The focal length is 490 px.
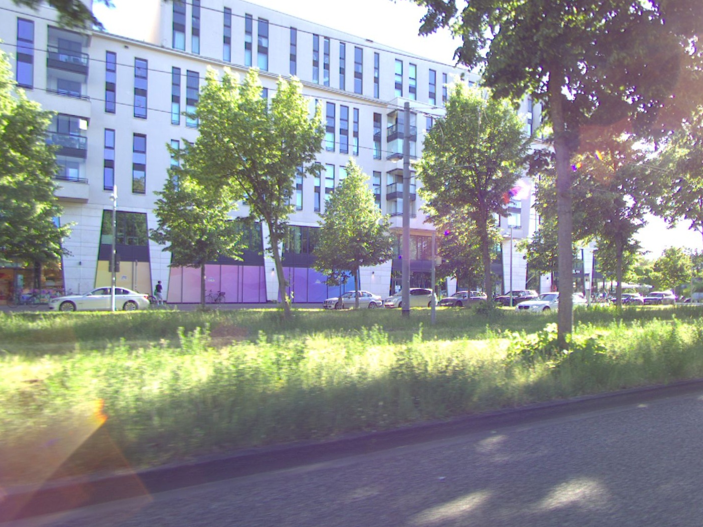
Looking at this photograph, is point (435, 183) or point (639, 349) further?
point (435, 183)

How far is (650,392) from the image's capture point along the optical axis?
21.8 feet

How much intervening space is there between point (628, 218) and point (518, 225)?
3029 cm

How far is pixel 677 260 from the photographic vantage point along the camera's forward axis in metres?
52.6

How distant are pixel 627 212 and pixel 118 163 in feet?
115

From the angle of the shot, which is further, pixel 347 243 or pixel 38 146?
pixel 347 243

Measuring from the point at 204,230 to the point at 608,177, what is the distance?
21136 millimetres

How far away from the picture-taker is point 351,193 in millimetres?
31991

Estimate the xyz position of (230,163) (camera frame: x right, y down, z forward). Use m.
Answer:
(-3.79, -3.01, 15.43)

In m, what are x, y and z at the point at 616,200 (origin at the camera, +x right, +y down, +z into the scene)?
(14.55, -3.32, 27.16)

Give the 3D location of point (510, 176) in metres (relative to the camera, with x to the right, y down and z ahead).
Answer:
(7.09, -3.71, 22.03)

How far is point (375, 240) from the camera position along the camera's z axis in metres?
31.6

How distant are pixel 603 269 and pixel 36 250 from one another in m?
47.3

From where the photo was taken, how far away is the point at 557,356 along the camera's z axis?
7.55 metres

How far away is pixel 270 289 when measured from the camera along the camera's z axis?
43565 mm

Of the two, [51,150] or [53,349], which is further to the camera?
[51,150]

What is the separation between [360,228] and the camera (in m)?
30.6

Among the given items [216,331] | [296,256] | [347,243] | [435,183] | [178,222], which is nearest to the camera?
[216,331]

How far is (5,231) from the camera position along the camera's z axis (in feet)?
70.8

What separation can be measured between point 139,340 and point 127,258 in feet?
98.1

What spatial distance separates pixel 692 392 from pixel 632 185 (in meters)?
24.5

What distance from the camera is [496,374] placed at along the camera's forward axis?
19.8ft

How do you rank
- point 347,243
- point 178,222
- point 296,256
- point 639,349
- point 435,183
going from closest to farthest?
point 639,349 → point 435,183 → point 178,222 → point 347,243 → point 296,256
